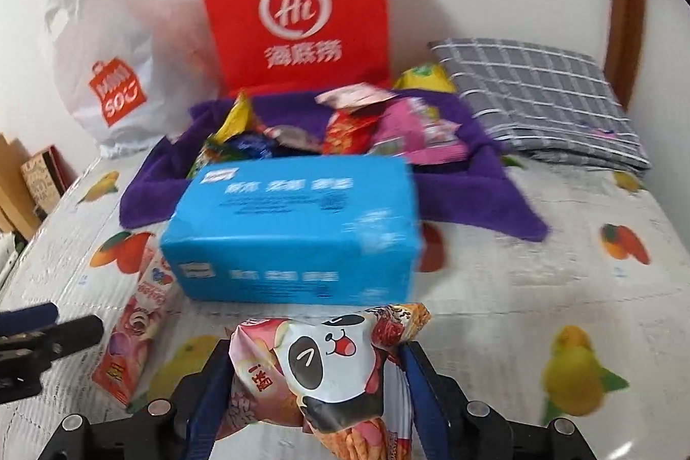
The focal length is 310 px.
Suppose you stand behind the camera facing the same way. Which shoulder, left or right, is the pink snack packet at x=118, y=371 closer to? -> Left.
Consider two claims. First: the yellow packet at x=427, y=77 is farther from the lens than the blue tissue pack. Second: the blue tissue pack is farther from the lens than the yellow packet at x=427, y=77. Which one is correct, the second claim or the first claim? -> The first claim.
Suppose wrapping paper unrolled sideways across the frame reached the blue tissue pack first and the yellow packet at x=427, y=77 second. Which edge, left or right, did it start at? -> Left.
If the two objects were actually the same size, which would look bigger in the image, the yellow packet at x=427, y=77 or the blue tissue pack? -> The blue tissue pack.
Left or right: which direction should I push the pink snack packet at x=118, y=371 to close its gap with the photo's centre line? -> Right.
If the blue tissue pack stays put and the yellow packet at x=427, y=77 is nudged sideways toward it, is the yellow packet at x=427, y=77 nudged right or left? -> Left.
